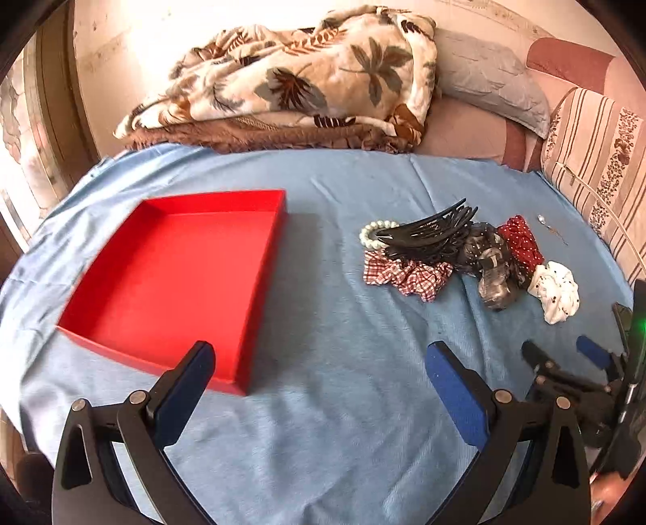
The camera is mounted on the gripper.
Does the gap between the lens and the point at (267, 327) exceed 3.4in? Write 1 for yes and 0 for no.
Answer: 1
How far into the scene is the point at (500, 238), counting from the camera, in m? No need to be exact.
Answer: ~0.20m
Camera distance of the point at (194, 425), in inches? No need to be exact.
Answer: ~6in
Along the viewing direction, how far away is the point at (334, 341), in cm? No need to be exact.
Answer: ~20cm
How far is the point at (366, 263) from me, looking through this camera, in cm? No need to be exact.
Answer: ~23cm
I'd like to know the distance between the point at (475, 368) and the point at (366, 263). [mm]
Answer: ~142mm
